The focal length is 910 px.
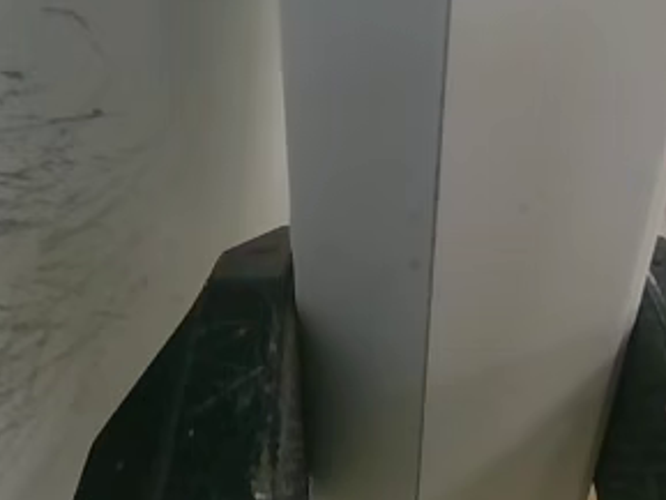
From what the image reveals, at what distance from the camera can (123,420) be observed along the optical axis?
2.68 inches

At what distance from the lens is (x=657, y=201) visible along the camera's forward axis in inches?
2.59

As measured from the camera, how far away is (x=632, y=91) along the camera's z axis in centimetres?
6.0

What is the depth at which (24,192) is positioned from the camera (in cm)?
9.6

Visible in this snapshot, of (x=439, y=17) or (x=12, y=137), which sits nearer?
(x=439, y=17)

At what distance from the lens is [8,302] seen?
100mm

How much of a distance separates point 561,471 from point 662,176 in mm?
29

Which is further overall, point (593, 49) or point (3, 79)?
point (3, 79)

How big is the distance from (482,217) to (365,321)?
13 mm

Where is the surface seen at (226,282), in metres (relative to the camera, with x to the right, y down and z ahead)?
(-0.009, 0.003, 0.081)

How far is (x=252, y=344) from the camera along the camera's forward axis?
0.235 ft

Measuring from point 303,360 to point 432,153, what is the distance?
0.081 ft

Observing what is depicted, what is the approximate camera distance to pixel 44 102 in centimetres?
9.4

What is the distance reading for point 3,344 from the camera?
10.1cm

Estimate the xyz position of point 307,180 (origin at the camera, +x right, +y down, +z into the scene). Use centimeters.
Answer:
(-0.2, -0.5, 6.7)

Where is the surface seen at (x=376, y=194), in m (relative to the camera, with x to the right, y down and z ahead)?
(0.003, -0.004, 0.064)

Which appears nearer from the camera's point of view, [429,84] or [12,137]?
[429,84]

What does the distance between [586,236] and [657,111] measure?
0.010 metres

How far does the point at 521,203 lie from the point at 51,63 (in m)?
0.054

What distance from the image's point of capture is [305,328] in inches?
2.97
